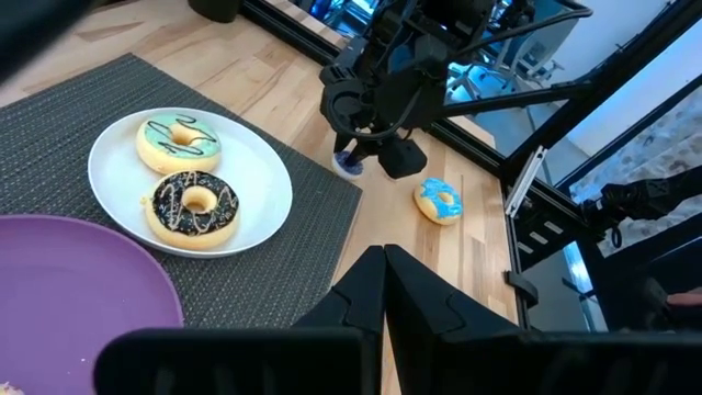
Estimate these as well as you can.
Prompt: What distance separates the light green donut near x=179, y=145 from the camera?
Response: 36 centimetres.

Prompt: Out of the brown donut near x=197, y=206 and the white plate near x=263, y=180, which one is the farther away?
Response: The white plate.

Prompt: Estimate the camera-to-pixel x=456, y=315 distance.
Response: 6 centimetres.

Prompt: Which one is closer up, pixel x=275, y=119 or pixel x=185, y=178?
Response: Pixel x=185, y=178.

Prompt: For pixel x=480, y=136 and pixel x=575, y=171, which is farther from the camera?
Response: Pixel x=575, y=171.

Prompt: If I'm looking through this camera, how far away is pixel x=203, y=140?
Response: 38 centimetres.

